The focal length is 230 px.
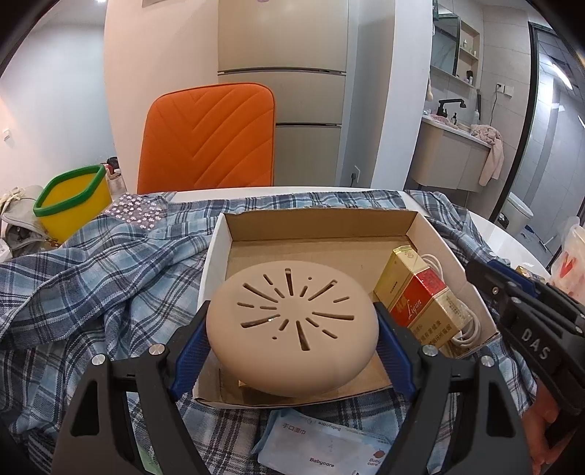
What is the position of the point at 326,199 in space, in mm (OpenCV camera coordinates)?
(54, -68, 341)

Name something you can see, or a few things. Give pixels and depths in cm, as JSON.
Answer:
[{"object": "round beige soft disc", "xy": [293, 329], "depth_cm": 8.8}]

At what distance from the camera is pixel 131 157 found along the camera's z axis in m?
1.24

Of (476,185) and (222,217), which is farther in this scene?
(476,185)

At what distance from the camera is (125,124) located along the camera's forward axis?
3.504 feet

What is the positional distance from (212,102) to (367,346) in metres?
0.45

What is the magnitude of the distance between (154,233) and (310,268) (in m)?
0.23

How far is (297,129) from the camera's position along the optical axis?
0.87m

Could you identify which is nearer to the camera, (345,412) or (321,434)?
(321,434)

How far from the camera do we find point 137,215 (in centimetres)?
26.4

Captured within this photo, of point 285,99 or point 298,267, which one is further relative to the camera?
point 285,99

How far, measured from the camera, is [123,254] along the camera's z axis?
0.660ft

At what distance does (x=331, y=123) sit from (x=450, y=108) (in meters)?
1.22

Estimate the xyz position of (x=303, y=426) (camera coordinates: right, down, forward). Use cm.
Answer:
(0.7, 10.3, 9.5)

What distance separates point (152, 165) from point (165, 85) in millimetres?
1072

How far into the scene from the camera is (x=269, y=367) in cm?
7.2

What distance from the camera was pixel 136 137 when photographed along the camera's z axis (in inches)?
45.42

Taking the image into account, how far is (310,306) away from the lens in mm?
101
